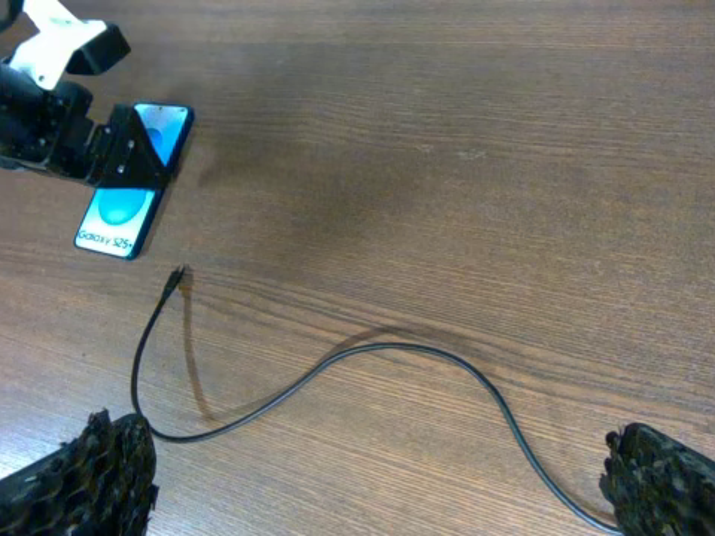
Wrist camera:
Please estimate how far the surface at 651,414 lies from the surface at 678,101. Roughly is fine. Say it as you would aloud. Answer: nine inches
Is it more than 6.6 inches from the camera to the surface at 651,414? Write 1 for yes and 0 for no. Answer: 1
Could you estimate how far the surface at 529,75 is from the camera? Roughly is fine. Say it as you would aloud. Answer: fifteen inches
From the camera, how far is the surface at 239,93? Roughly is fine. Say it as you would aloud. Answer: nineteen inches
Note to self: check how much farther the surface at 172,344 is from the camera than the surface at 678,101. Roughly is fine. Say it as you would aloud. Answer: three inches
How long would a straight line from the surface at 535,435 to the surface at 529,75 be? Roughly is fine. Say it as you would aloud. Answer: eleven inches
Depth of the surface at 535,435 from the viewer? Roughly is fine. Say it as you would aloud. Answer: twelve inches
